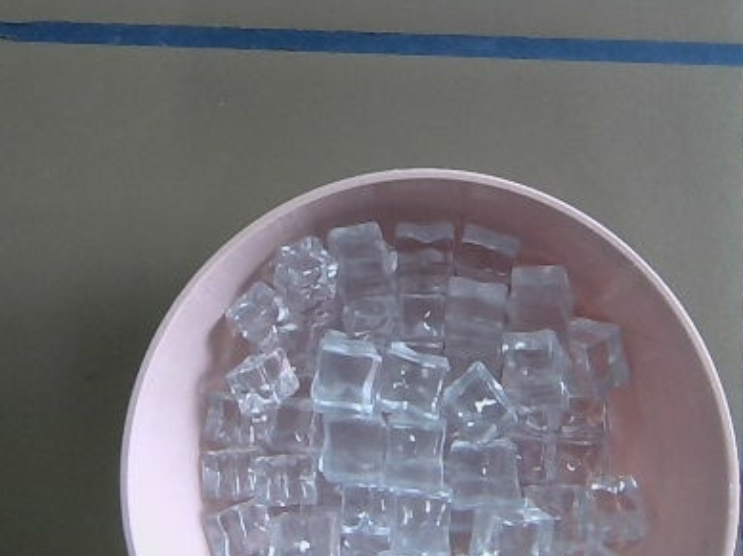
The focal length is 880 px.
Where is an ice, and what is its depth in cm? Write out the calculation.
Pixel: (344, 384)
Edge pixels: (341, 410), (351, 338)
Span in pixels = √((351 − 341)² + (410 − 338)²) = 73 px
Real span ≈ 2.7 cm
Distance = focal length × real span / span in pixels = 880 × 2.7 / 73 = 32.5 cm
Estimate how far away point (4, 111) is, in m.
0.41
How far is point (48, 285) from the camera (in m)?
0.40
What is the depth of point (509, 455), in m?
0.33
